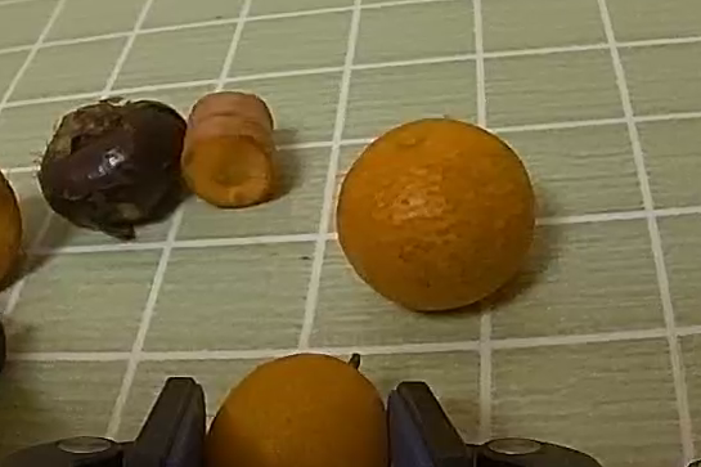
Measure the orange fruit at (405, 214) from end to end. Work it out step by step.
True size ~ 3.9 cm
Edge pixels: (337, 214), (534, 214)
Size in pixels = 534 - 337 = 197 px
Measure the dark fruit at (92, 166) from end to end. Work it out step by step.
True size ~ 3.5 cm
Edge pixels: (42, 163), (180, 172)
Size in pixels = sqrt((180 - 42)**2 + (172 - 163)**2) = 138 px
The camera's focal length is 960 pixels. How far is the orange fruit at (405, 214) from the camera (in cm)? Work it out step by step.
Distance from the camera = focal length * true size / size in pixels = 960 * 3.9 / 197 = 19.0 cm
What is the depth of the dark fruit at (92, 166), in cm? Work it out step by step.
Distance from the camera = focal length * true size / size in pixels = 960 * 3.5 / 138 = 24.3 cm
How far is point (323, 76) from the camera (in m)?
0.272
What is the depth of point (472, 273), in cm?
18.3
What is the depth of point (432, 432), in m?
0.113
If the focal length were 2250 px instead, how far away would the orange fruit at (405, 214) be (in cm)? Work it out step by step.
Distance from the camera = focal length * true size / size in pixels = 2250 * 3.9 / 197 = 44.5 cm
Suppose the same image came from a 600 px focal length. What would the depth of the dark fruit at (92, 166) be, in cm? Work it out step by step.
Distance from the camera = focal length * true size / size in pixels = 600 * 3.5 / 138 = 15.2 cm
